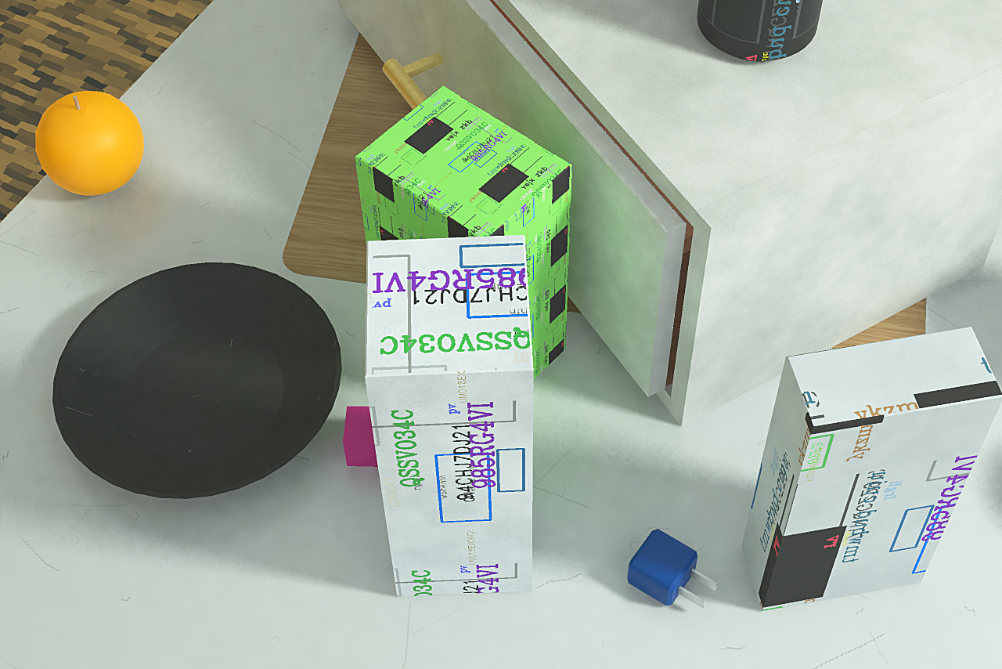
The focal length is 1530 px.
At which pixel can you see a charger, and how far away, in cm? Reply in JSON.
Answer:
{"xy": [665, 569], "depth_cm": 81.0}

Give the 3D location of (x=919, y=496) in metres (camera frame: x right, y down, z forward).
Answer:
(0.204, 0.079, 0.747)

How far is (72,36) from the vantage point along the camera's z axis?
6.528 ft

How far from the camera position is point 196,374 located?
91.3 centimetres

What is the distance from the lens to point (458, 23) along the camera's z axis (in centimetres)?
89.7

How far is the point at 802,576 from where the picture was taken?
31.31 inches

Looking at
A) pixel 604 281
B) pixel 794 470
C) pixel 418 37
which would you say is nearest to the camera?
pixel 794 470

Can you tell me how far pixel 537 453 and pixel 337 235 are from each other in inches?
8.15

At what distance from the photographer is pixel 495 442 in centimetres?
70.8

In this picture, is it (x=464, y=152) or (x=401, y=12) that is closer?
(x=464, y=152)

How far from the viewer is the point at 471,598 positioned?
2.716ft

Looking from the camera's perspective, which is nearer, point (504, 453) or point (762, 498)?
point (504, 453)

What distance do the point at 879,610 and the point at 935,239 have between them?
0.221m

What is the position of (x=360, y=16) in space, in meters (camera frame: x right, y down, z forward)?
(-0.097, -0.218, 1.055)

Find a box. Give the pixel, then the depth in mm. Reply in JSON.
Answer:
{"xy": [866, 464], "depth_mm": 711}

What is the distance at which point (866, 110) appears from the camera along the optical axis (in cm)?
79.4

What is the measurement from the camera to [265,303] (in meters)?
0.930

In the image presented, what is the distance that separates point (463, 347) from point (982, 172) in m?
0.359

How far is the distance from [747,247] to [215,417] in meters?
0.327
